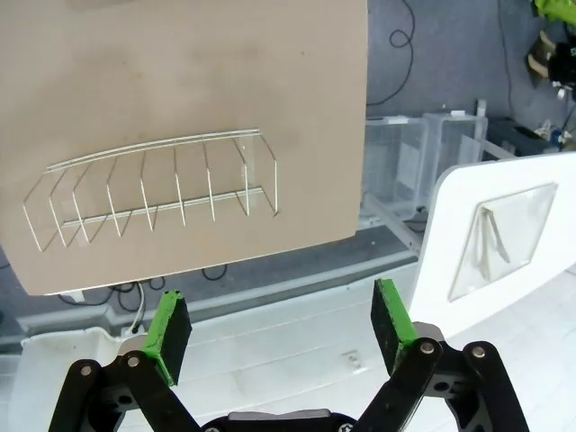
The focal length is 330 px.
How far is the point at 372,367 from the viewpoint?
1.350m

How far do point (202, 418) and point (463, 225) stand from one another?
1.215m

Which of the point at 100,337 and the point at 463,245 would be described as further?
the point at 100,337

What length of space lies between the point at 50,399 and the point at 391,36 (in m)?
2.289

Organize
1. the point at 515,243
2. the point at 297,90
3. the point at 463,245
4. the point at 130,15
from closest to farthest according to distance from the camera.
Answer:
the point at 130,15
the point at 297,90
the point at 463,245
the point at 515,243

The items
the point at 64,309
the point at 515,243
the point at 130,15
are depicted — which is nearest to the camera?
the point at 130,15

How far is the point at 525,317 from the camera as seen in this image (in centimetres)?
145.1

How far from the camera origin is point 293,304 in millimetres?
1723

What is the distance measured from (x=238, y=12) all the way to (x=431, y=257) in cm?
60.3

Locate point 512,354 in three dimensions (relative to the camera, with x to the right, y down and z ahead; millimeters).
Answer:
(1121, 660, 1274)

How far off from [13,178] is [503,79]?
2.162 metres

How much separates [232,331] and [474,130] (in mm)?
1695

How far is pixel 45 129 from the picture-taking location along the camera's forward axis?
1.073 feet

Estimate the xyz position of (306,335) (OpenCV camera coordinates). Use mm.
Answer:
(88, 553, 1543)

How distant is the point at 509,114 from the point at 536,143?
352mm

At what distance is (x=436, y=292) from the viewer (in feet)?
2.456

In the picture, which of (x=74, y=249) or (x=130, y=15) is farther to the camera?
(x=74, y=249)

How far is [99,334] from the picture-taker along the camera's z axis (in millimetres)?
1448

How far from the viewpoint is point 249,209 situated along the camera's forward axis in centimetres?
47.7

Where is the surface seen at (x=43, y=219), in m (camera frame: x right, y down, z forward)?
(-0.353, -0.004, 0.380)

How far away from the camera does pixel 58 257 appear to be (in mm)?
416

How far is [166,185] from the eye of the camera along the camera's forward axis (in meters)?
0.421

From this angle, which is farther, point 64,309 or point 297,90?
point 64,309
